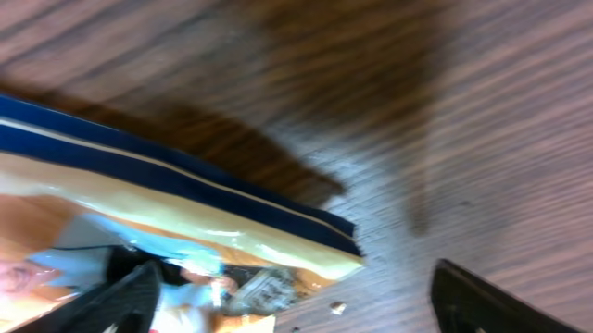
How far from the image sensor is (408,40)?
74 mm

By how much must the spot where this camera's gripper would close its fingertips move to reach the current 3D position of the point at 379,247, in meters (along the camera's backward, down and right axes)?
(-0.016, -0.004, 0.032)

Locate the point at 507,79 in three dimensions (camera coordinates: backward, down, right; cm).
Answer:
(-7.9, -2.3, 5.6)

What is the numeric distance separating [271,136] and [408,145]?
40mm

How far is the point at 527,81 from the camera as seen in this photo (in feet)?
0.259

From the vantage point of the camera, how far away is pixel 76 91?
3.13 inches

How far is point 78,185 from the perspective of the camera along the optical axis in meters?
0.061

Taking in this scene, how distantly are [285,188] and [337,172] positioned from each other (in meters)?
0.017

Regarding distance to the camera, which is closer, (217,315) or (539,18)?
(539,18)

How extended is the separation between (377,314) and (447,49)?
113 mm

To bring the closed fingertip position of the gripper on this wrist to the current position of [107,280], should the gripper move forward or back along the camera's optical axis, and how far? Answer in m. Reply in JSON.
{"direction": "back", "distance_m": 0.018}

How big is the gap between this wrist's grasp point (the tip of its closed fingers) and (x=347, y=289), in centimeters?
4.1

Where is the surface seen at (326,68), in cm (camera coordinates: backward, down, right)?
(-7.7, -2.5, 0.8)

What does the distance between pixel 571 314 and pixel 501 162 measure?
10.1 cm

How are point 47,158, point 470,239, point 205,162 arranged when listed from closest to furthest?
point 47,158
point 205,162
point 470,239

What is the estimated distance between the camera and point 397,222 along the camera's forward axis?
10.5cm

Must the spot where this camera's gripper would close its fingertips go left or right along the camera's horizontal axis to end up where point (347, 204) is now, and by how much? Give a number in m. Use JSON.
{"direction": "right", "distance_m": 0.018}

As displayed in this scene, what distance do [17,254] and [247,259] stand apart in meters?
0.055

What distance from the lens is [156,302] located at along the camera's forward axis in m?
0.093

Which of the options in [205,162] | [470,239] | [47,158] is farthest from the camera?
[470,239]

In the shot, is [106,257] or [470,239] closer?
[106,257]

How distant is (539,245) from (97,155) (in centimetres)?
14.6

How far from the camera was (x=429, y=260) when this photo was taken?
0.115 meters

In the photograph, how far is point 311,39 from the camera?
73 millimetres

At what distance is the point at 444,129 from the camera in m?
0.086

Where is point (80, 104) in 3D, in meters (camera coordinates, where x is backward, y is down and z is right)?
(-0.081, -0.017, -0.058)
